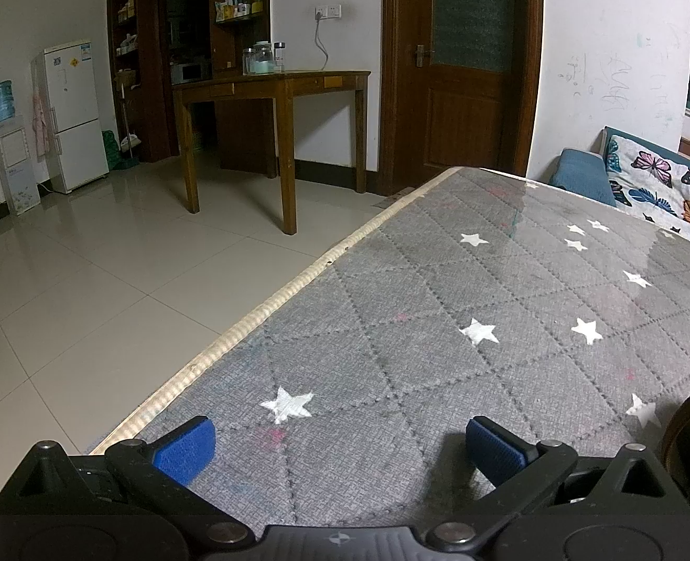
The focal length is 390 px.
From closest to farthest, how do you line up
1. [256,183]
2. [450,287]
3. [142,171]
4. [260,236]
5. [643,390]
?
[643,390], [450,287], [260,236], [256,183], [142,171]

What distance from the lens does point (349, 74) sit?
6.004ft

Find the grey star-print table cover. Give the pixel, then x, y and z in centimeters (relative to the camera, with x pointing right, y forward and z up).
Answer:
[444, 297], at (6.1, 23.5, -1.0)

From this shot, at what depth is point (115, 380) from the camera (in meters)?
1.02

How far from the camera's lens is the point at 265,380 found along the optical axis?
0.571 ft

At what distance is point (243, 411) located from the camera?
15.8 centimetres

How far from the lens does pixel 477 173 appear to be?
0.49m

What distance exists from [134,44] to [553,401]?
4.17 meters

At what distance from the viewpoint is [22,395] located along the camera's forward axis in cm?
92.7

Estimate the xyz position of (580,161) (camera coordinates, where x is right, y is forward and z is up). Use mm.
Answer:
(885, 1229, 475)

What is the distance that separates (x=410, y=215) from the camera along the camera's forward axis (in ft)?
1.14

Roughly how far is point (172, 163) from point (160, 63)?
3.415 feet

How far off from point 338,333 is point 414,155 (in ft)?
7.38

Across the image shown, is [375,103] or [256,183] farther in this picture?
[256,183]

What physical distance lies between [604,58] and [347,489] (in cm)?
202.8

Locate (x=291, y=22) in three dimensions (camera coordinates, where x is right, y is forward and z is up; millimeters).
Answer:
(-324, 2046, 1648)

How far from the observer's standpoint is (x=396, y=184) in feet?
7.46

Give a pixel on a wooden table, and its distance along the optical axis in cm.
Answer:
[276, 94], 146.8 cm

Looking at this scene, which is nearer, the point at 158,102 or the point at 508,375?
the point at 508,375
